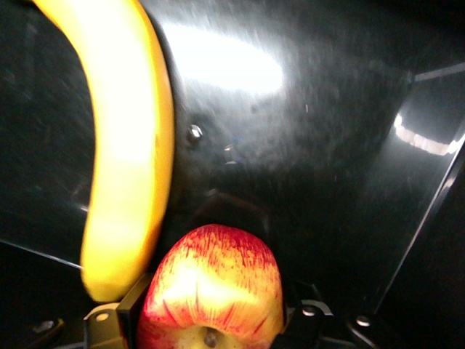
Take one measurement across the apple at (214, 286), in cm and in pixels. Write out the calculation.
True size ≈ 5.8 cm
Edge pixels: (150, 286), (281, 286)
Apparent size = 281 - 150 = 131 px
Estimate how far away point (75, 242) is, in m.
0.18
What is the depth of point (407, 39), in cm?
15.4
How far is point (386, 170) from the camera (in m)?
0.17
